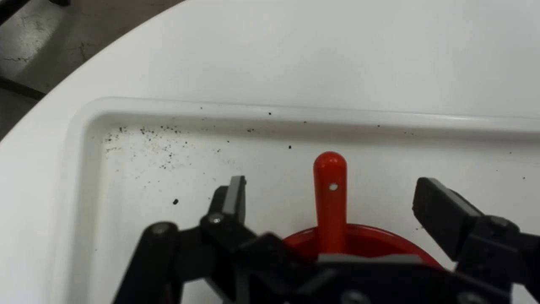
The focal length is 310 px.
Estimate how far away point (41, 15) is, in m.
1.024
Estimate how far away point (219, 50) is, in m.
0.263
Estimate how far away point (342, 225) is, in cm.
17.2
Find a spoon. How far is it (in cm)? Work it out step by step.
Location: (330, 203)
Edge pixels: (315, 202), (346, 202)
Size in the image = 346 - 315 = 31 px
Actual size ≈ 1.7 cm
Depth = focal length × actual size / size in the image = 310 × 1.7 / 31 = 17.0 cm
